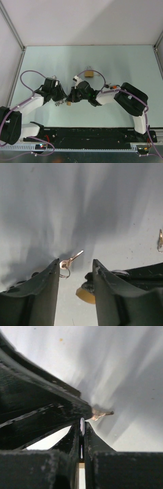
Q1. Relative to my fingertips, how far to the side is the padlock at (x=84, y=296)?
A1. 1.0cm to the right

Q2. How far is the key at (x=71, y=259) displaced sideways from the gripper fingers?
A2. 0.5cm to the left

Q3. How far is the padlock at (x=84, y=296) from me, looking through this camera?
A3. 17.0cm

Q4. Forward distance along the approach axis, fingertips to the key at (x=71, y=259)?
A4. 2.1cm

